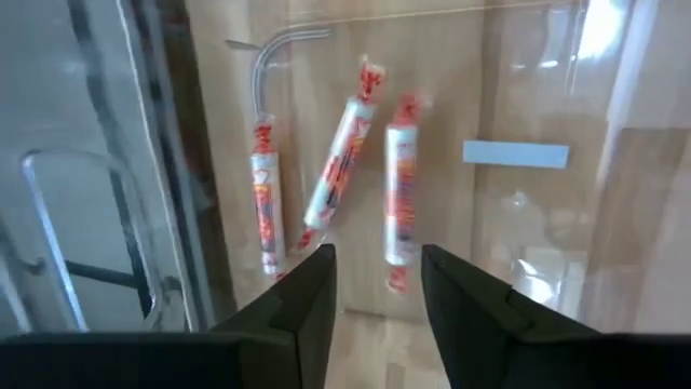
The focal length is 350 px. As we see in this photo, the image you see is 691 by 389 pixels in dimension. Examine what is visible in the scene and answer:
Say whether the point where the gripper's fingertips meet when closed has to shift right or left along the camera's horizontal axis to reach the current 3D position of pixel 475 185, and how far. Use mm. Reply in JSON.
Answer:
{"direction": "right", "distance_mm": 45}

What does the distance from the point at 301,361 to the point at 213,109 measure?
14.8cm

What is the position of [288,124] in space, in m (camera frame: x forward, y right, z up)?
(0.166, -0.028, 0.034)

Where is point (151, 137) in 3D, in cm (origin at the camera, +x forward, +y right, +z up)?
(18.1, -10.3, 3.1)

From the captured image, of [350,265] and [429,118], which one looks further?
[350,265]

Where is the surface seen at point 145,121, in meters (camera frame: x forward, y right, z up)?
(0.180, -0.106, 0.039)

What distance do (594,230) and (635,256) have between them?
0.75 inches

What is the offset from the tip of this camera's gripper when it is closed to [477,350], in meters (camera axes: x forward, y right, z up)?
(-0.040, 0.016, -0.012)

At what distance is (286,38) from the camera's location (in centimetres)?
15.4

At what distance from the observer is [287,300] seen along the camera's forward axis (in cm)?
6.9

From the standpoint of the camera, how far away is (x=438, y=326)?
90 millimetres

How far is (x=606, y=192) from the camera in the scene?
13.7 centimetres

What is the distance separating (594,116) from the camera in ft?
0.425

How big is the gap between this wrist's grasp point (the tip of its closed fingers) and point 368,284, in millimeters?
75

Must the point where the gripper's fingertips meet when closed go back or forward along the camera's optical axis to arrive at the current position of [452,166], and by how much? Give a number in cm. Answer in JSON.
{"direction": "forward", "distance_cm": 4.1}

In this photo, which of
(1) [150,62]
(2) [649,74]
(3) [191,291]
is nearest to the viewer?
(2) [649,74]

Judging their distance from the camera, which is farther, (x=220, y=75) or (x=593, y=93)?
(x=220, y=75)

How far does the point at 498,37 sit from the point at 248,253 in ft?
0.520

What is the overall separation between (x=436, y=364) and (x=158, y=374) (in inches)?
7.09

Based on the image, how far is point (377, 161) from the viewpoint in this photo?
15.8 centimetres

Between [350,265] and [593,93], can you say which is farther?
[350,265]

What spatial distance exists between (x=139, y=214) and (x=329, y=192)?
128 millimetres

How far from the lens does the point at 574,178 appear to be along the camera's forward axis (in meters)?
0.138

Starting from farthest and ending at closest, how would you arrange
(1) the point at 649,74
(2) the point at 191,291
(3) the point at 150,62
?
1. (2) the point at 191,291
2. (3) the point at 150,62
3. (1) the point at 649,74

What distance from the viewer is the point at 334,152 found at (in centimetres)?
15.3

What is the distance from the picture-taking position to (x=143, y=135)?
0.186m

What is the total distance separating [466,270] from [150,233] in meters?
0.194
